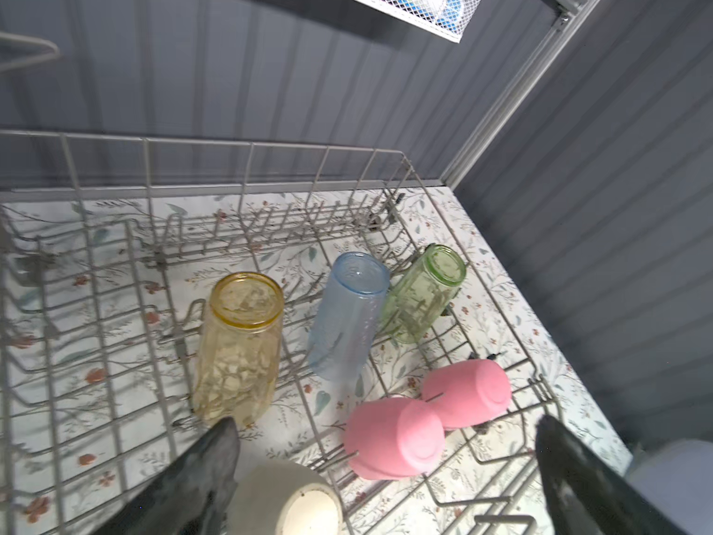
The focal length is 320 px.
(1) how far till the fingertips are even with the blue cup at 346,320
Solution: Something like 21.4 centimetres.
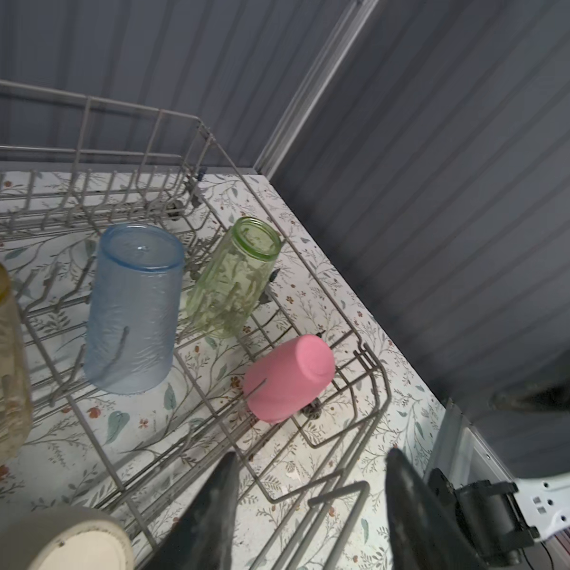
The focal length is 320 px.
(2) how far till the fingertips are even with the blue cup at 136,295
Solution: Something like 16.8 centimetres.
